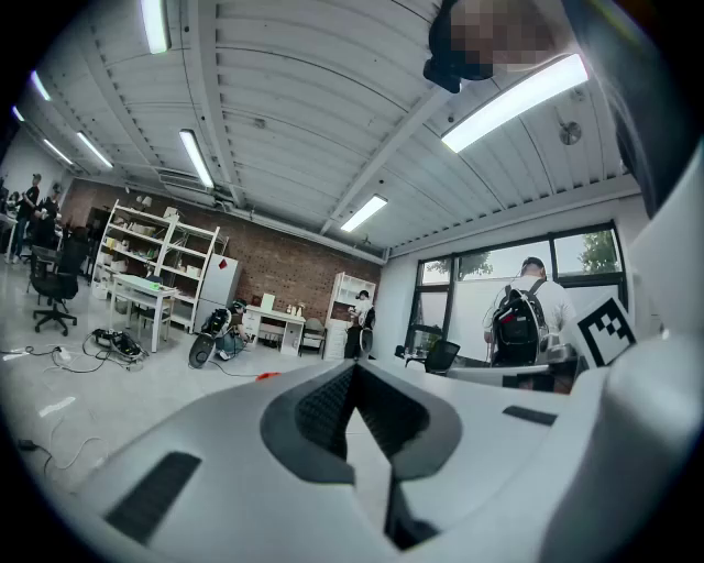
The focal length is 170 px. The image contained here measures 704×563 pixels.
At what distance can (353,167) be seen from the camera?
183.5cm

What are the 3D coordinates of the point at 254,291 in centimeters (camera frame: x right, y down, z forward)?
(-204.1, 25.8, 314.8)

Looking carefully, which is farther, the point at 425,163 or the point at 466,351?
the point at 466,351

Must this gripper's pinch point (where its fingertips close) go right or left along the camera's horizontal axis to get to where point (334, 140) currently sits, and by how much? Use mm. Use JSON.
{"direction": "left", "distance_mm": 203}

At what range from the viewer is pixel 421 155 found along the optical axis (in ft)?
4.702

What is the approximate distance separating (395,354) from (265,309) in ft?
9.102

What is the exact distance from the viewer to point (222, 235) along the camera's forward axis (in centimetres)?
274.1

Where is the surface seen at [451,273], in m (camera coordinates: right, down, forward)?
(1.787, -0.115, 2.759)

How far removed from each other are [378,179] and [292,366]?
3.014m

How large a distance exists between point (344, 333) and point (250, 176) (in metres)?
3.349

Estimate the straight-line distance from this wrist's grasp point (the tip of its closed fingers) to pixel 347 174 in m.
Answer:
2.356

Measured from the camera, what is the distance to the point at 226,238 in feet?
9.457

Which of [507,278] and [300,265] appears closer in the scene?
[507,278]

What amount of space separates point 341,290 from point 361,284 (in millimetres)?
527

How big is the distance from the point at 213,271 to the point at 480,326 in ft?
14.595

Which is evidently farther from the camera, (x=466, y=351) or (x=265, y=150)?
(x=466, y=351)

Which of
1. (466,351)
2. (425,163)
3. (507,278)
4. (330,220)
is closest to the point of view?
(425,163)

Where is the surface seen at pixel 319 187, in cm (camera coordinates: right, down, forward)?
(-51.6, -142.2, 234.0)

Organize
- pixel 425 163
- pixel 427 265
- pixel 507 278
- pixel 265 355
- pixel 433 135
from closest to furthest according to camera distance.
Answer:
1. pixel 433 135
2. pixel 425 163
3. pixel 507 278
4. pixel 265 355
5. pixel 427 265

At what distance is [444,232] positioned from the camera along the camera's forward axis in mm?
2719

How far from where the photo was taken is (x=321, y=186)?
2304 mm

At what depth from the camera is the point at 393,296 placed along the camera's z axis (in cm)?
388.2

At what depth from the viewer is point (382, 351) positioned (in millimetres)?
3657

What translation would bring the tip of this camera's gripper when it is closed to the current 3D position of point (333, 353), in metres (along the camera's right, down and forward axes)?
(-0.393, 1.431, 3.037)

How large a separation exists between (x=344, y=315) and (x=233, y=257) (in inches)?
109.39

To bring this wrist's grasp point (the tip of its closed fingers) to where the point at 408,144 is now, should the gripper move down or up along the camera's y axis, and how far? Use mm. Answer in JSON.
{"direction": "up", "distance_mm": 1411}

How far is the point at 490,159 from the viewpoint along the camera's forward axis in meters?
1.176
